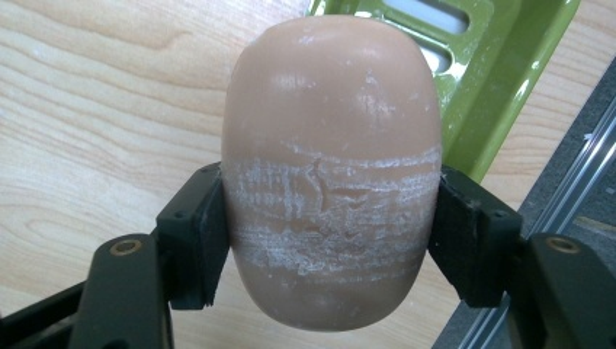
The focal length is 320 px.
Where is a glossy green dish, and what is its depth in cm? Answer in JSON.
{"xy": [494, 53], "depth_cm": 13.7}
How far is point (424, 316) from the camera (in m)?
0.196
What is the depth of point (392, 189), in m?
0.072
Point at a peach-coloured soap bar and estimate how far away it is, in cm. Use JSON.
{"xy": [331, 127], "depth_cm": 6.7}
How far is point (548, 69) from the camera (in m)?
0.156
